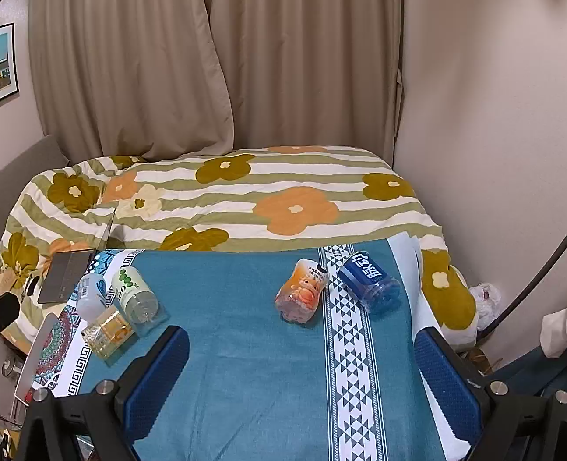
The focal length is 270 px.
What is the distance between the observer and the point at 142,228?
935 mm

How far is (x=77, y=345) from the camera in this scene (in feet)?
1.150

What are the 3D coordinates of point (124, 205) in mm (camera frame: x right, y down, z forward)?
(-721, -125, 1067)

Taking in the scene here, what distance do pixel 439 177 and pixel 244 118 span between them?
106.2 cm

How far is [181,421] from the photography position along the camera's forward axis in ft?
0.879

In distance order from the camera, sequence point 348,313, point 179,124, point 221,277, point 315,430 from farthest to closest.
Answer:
point 179,124, point 221,277, point 348,313, point 315,430

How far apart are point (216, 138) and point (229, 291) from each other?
1.162 meters

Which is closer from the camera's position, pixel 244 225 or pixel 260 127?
pixel 244 225

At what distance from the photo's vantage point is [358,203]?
3.113ft

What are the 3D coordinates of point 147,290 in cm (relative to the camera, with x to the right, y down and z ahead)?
(-22.0, 9.1, 38.6)

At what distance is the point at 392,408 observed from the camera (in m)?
0.268

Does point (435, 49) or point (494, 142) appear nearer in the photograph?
point (494, 142)

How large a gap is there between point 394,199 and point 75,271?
3.995ft

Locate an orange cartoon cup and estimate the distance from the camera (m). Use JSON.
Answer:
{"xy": [301, 290], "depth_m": 0.367}

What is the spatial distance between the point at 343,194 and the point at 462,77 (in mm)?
685

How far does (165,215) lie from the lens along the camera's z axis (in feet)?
3.264

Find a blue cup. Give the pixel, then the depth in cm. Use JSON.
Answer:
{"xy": [369, 281], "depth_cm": 37.2}

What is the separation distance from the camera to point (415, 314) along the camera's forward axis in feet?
1.108

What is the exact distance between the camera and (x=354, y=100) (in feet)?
4.503
